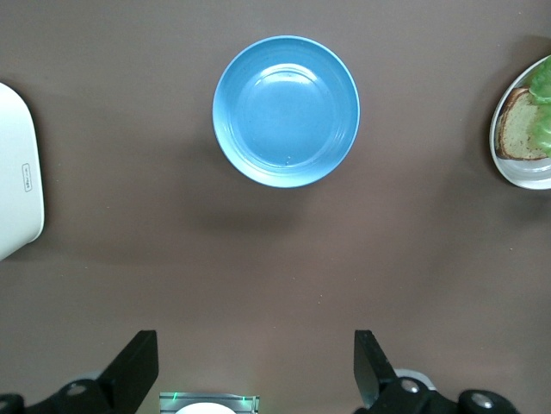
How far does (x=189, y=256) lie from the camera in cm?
54.6

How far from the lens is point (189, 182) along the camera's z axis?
0.501 metres

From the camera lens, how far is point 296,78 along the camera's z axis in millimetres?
451

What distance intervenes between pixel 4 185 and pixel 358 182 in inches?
18.54

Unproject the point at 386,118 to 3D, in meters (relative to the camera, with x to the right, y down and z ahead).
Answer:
(0.157, -0.134, 0.485)

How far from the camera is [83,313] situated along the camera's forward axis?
57.3 cm

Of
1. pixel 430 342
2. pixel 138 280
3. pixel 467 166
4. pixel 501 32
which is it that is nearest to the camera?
pixel 501 32

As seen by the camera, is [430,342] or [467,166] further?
[430,342]

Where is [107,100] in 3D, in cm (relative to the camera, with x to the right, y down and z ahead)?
(-23.4, -15.1, 45.3)

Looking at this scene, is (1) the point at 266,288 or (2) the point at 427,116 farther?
(1) the point at 266,288

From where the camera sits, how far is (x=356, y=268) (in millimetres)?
574

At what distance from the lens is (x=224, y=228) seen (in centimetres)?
53.2

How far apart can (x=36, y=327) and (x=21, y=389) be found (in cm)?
15.3

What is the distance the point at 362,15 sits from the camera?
0.435 metres

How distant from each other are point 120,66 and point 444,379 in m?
0.812

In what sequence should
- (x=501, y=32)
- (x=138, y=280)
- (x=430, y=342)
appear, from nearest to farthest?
(x=501, y=32)
(x=138, y=280)
(x=430, y=342)

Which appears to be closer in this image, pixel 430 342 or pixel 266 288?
pixel 266 288

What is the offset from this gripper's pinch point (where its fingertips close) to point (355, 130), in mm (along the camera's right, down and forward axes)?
(116, -173, 297)

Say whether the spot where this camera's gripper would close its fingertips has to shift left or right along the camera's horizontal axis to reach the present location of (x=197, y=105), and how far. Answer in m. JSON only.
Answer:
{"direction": "left", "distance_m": 0.102}

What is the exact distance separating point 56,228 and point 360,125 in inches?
19.28

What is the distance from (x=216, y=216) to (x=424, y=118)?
34.6 cm

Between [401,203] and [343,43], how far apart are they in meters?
0.257

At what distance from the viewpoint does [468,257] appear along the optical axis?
1.904 ft

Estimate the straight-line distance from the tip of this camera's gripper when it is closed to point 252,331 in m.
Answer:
0.474

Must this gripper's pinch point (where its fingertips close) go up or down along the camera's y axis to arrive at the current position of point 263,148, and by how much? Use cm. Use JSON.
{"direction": "up", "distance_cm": 15.2}

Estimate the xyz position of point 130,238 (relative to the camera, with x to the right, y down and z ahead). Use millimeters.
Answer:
(-235, 44, 528)

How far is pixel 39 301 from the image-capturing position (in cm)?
55.8
